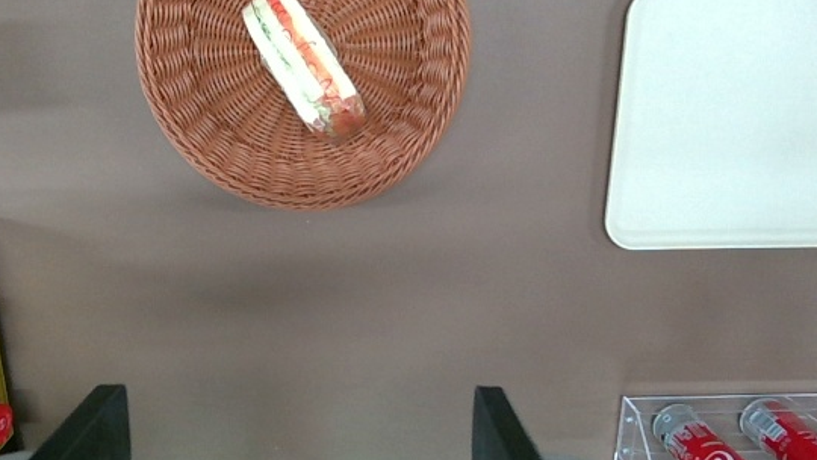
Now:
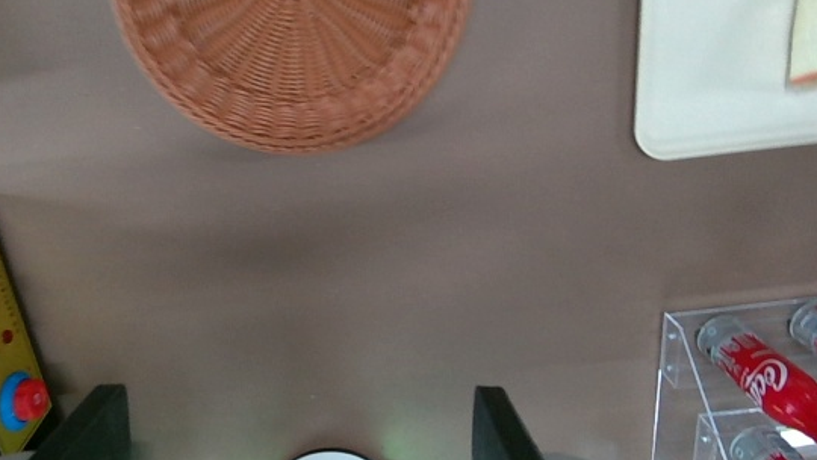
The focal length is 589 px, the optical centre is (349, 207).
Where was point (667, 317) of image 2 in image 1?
[626, 400]
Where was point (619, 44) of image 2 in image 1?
[596, 140]
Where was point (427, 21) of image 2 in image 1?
[423, 101]
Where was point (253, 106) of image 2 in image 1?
[253, 161]
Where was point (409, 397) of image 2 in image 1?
[371, 457]
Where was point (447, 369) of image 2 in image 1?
[411, 433]
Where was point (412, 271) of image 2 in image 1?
[386, 332]
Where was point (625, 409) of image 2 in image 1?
out of view
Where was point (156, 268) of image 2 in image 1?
[139, 305]
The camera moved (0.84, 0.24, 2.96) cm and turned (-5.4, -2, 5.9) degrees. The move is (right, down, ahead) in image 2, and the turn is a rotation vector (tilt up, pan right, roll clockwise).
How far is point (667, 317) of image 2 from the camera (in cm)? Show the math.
Match in image 1: (626, 400)
Lens distortion: small
Corrected for the turn = (626, 400) rotated by (5.4, 2, -5.9) degrees = (660, 313)
Shift in x = 660 - 667 = -7 px, too small to triangulate
Depth by eye ≈ 64.0 cm
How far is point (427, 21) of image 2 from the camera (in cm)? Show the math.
Match in image 1: (423, 101)
Lens distortion: small
Corrected for the turn = (423, 101) rotated by (5.4, 2, -5.9) degrees = (431, 34)
Shift in y = 34 - 21 = 13 px
Pixels from centre = 34 - 207 = -173 px
Depth = (focal length * move down - pixels from centre * move ahead) / shift = (589 * 0.24 - (-173) * 2.96) / 13 = (141.36 - (-512.08)) / 13 = 653.44 / 13 = 50.3 cm
